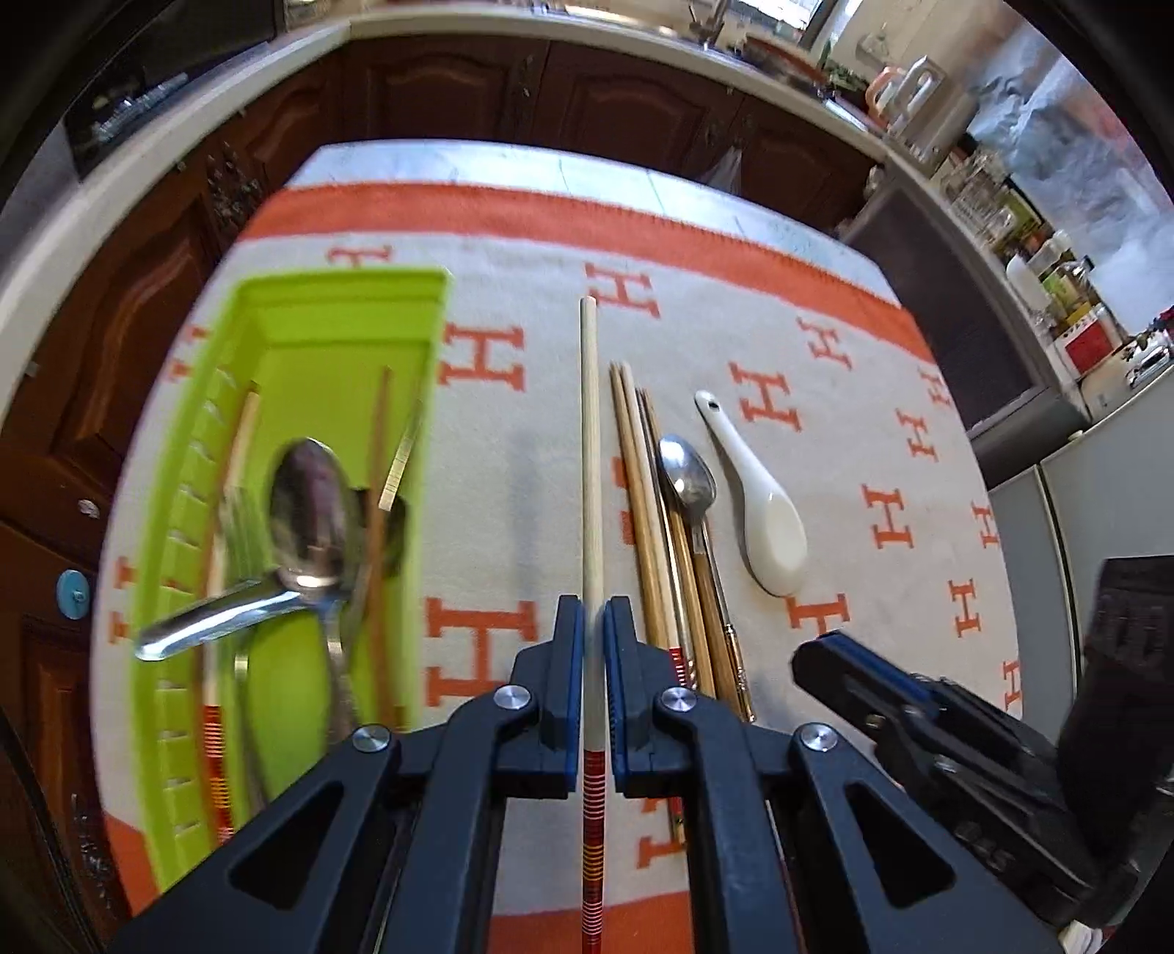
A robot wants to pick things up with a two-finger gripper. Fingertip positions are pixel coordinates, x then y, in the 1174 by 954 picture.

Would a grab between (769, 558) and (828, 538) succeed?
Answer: No

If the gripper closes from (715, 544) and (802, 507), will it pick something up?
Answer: Yes

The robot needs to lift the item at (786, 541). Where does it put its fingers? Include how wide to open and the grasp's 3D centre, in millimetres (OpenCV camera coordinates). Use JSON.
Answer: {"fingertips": [[718, 525], [796, 503]], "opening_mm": 58, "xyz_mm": [94, 9, 228]}

